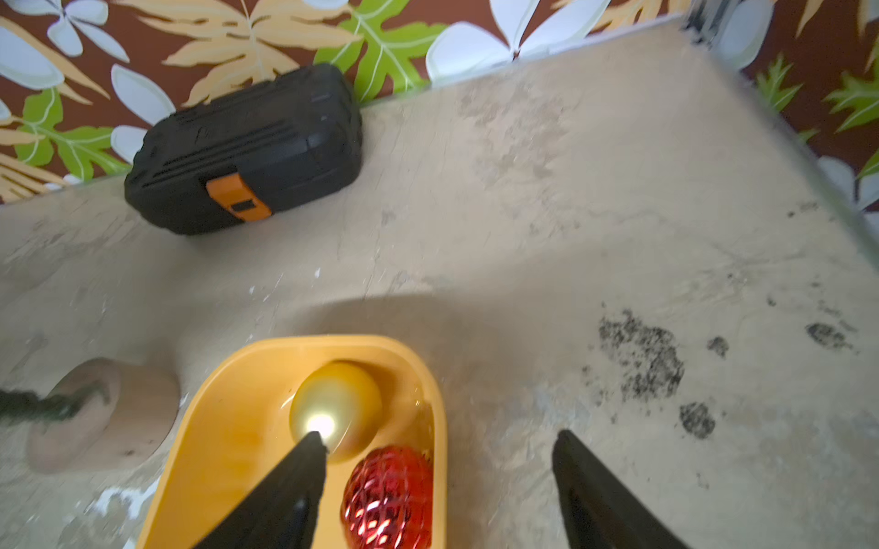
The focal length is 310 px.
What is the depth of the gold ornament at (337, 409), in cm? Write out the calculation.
Actual size ≈ 5.4 cm
Edges: (300, 386), (375, 433)
Apparent size = sqrt((375 - 300)^2 + (433 - 386)^2) = 89 px
Distance from the camera = focal length * actual size / apparent size = 310 * 5.4 / 89 = 18.8 cm
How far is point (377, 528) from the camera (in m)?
0.154
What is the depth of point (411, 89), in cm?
42.1
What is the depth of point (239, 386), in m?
0.207
